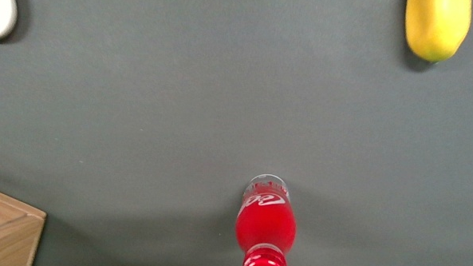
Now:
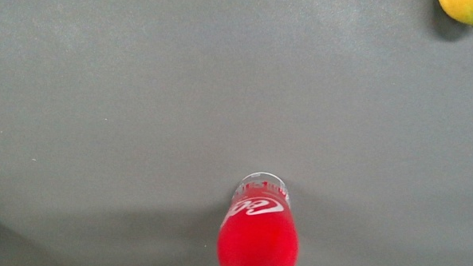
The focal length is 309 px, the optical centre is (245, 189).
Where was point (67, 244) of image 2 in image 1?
[105, 231]
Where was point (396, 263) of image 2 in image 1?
[376, 250]
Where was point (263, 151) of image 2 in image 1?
[268, 157]
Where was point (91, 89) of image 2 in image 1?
[130, 106]
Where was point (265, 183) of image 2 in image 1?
[270, 182]
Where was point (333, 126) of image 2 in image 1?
[324, 138]
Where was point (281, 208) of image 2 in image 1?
[283, 201]
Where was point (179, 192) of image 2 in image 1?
[198, 190]
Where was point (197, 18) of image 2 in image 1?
[217, 51]
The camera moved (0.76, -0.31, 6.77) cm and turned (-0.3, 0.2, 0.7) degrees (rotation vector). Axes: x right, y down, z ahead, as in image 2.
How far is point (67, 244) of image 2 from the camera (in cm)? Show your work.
Same point in image 1: (105, 231)
Lens distortion: small
With the camera's turn undone = (105, 231) rotated by (0.3, -0.2, -0.7) degrees = (104, 231)
Disparity in x = 104 − 67 = 37 px
Pixels from centre = 104 − 245 = -141 px
Depth = (focal length × move right − pixels from centre × move ahead) / disparity = (309 × 0.76 − (-141) × 6.77) / 37 = (234.84 − (-954.57)) / 37 = 1189.41 / 37 = 32.1 cm
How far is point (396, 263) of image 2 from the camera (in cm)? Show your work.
Same point in image 1: (376, 250)
Lens distortion: small
With the camera's turn undone = (376, 250) rotated by (0.3, -0.2, -0.7) degrees = (375, 247)
Disparity in x = 375 − 396 = -21 px
Pixels from centre = 375 − 245 = 130 px
Depth = (focal length × move right − pixels from centre × move ahead) / disparity = (309 × 0.76 − 130 × 6.77) / (-21) = (234.84 − 880.1) / (-21) = -645.26 / (-21) = 30.7 cm
